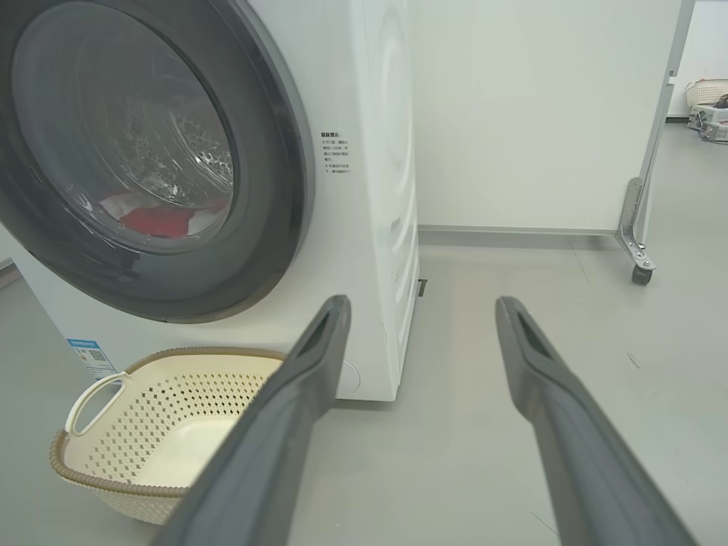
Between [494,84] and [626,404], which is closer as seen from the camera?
[626,404]

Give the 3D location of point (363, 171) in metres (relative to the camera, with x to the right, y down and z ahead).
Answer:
(0.001, -0.116, 0.437)

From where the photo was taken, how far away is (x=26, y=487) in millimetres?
590

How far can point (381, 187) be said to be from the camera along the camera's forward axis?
48.4 cm

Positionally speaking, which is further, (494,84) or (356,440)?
(494,84)

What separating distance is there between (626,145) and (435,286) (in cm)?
58.8

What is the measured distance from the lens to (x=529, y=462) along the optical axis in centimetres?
50.1

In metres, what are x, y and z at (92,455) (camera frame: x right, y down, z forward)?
(-0.356, 0.240, 0.501)

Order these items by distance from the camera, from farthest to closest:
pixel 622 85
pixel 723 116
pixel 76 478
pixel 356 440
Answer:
pixel 723 116 → pixel 622 85 → pixel 356 440 → pixel 76 478

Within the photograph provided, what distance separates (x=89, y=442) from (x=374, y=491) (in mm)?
383

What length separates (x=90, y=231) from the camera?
57.6 cm

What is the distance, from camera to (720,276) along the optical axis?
2.742ft

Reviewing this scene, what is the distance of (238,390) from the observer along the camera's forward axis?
0.63 metres

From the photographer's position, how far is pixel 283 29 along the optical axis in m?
0.38

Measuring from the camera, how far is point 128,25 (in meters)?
0.44

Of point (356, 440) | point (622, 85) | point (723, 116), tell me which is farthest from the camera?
point (723, 116)

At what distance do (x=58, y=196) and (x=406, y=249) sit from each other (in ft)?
1.71

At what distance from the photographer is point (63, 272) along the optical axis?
584mm

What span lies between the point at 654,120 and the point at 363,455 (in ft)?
3.23

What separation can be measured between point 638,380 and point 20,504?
1024 millimetres

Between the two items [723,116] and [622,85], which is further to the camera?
[723,116]

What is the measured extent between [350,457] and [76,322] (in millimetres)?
515

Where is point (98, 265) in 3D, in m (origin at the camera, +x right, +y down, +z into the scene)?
(-0.379, -0.009, 0.573)
